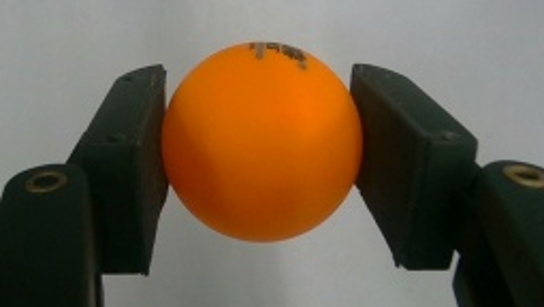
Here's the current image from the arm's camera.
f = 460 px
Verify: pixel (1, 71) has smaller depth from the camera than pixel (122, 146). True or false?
false
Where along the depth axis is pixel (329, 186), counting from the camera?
9.5 cm
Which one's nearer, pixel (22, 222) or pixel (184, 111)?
pixel (22, 222)
